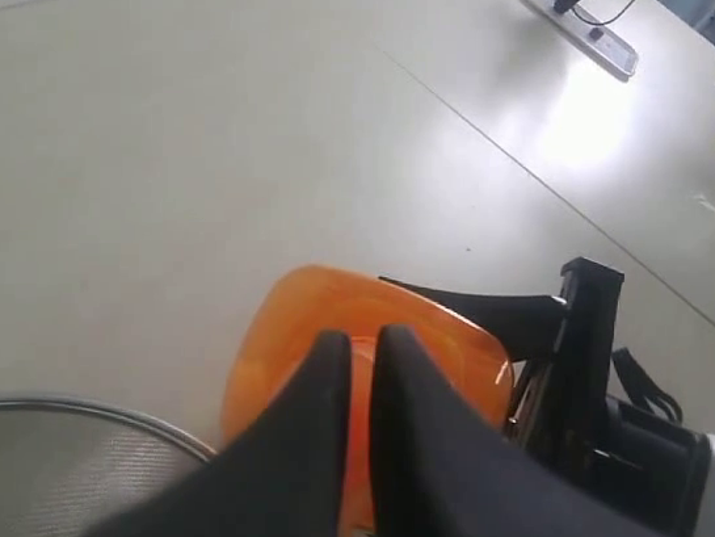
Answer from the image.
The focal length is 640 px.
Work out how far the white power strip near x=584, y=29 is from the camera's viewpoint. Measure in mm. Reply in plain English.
That's 1086 millimeters.

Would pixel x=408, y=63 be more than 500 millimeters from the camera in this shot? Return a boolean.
true

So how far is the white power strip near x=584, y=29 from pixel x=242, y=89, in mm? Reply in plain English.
Roughly 791 millimeters in a straight line.

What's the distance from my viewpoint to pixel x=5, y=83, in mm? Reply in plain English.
Somewhere near 407 millimeters.

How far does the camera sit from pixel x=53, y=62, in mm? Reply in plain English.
I'd say 436 millimeters.

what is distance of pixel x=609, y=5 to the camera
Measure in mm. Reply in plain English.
I'd estimate 1315 millimeters.

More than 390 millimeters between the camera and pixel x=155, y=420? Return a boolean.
false

